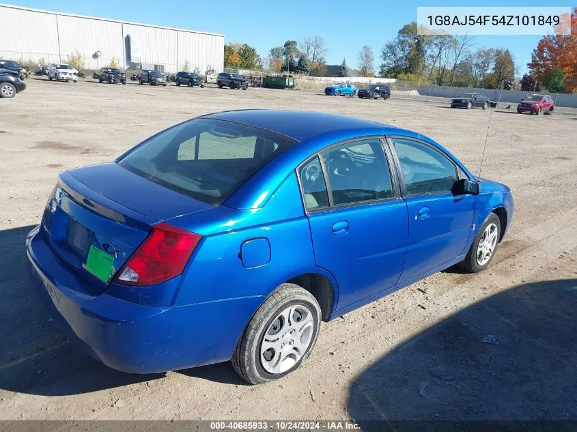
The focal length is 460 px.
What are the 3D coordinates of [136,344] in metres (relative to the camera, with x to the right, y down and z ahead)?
(-0.80, 0.68, 2.41)

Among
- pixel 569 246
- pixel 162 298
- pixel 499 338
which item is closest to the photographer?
pixel 162 298

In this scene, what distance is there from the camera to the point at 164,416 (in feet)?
8.75

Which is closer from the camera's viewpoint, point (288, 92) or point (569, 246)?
point (569, 246)

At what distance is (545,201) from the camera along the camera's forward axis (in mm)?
8391

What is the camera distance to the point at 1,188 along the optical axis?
675 cm

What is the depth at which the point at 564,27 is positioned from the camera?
183ft

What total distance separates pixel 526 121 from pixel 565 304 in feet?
95.8

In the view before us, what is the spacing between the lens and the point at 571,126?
2855 centimetres

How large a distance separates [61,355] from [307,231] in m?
1.87

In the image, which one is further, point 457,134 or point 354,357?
point 457,134

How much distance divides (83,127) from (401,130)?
12.0 metres

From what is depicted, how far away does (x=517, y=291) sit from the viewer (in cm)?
465

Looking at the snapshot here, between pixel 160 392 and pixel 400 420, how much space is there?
1489 millimetres

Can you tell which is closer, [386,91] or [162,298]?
[162,298]

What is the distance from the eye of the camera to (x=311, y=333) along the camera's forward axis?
3.16 m

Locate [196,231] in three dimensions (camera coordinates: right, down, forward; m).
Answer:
(-0.49, 0.08, 2.45)

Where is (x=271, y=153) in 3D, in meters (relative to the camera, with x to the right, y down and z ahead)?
(-0.11, -0.42, 3.08)

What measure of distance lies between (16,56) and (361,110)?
169 ft

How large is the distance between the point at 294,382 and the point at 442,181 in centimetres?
220

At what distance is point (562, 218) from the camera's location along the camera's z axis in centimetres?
738

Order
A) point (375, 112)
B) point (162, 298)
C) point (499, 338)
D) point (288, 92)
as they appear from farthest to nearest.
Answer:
point (288, 92)
point (375, 112)
point (499, 338)
point (162, 298)

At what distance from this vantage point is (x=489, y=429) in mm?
2770
